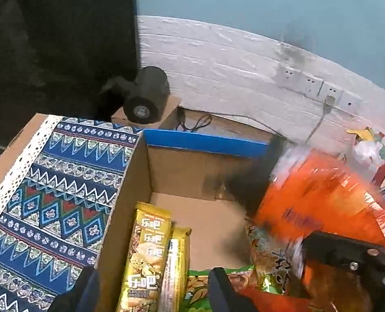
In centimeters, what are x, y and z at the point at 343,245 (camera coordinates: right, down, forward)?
(8.0, 4.1, 10.7)

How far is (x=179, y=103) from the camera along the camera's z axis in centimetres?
96.5

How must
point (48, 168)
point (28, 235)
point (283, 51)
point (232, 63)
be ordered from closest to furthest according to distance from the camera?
point (28, 235), point (48, 168), point (283, 51), point (232, 63)

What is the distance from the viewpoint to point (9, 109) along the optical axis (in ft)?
1.713

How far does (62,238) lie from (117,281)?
0.136m

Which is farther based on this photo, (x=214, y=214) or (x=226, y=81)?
(x=226, y=81)

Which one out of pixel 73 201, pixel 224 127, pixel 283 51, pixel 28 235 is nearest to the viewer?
pixel 28 235

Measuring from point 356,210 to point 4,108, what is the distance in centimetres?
72.0

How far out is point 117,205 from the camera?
0.689 ft

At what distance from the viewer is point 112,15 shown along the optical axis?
643mm

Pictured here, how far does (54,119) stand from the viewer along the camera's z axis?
422mm

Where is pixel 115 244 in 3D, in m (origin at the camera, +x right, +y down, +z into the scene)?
(-0.067, 0.077, 0.204)

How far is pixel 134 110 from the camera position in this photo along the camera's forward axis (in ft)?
2.636

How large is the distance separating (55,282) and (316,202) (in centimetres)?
29.4

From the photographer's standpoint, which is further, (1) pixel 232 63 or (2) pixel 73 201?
(1) pixel 232 63

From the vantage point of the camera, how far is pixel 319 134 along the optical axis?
92.8cm

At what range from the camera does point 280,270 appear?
21.8 cm

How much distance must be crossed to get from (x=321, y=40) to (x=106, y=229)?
2.770 ft

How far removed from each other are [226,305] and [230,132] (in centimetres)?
95.2

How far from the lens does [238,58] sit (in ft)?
2.726

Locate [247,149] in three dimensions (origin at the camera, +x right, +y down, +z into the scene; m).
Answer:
(0.064, -0.009, 0.288)

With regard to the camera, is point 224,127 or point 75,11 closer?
point 75,11

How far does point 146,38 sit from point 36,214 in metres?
0.760
